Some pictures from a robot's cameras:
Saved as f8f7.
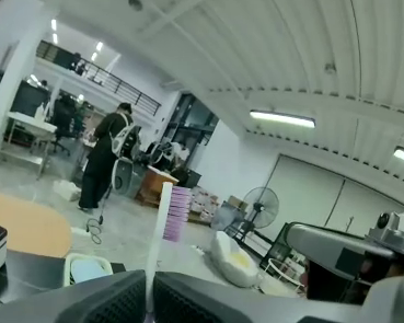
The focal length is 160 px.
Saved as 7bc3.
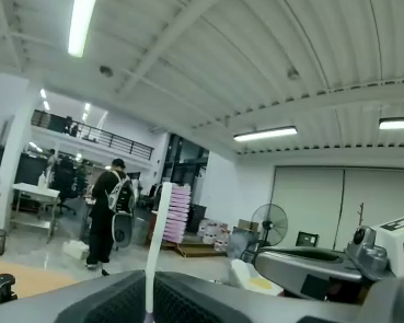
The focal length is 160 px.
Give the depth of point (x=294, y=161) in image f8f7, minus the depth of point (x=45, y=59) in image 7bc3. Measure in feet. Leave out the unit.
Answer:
8.7
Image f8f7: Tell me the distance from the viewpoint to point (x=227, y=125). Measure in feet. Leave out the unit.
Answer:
15.0
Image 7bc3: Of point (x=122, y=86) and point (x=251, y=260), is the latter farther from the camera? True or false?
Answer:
true
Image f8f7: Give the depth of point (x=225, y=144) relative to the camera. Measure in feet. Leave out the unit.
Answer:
17.9
